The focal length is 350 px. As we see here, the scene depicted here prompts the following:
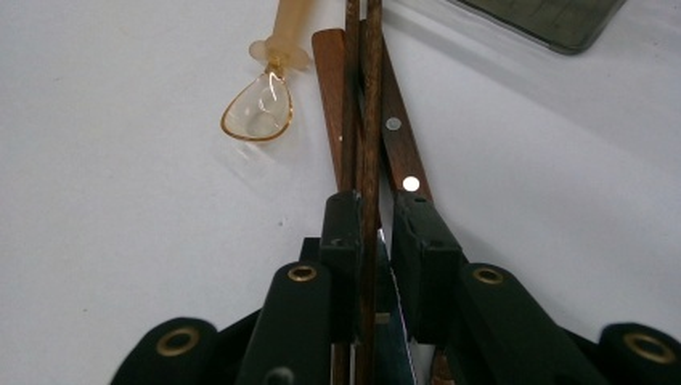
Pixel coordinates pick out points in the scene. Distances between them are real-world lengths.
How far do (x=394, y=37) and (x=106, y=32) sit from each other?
6.05 inches

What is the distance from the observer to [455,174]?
13.7 centimetres

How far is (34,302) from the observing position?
0.426 feet

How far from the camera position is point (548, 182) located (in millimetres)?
130

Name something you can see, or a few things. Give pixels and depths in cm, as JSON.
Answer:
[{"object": "wooden-handled knife", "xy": [399, 133], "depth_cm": 12.5}, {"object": "small amber plastic spoon", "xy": [257, 108], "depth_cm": 15.4}]

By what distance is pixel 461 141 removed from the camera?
0.142 metres

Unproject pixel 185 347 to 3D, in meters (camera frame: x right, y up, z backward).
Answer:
(-0.024, -0.024, -0.053)

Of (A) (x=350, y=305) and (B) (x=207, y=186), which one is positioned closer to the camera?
(A) (x=350, y=305)

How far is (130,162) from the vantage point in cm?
15.1

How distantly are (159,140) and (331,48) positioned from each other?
8.7cm

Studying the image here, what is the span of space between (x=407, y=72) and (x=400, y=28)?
2.8 cm

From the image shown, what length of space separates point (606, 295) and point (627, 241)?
0.071ft

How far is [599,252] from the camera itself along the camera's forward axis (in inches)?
4.69

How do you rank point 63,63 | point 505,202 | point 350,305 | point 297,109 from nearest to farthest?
point 350,305
point 505,202
point 297,109
point 63,63

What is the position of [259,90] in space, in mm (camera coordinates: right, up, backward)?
(-36, 46, -156)

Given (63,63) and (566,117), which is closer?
(566,117)

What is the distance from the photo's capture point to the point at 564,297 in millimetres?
114

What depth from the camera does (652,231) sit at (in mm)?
120
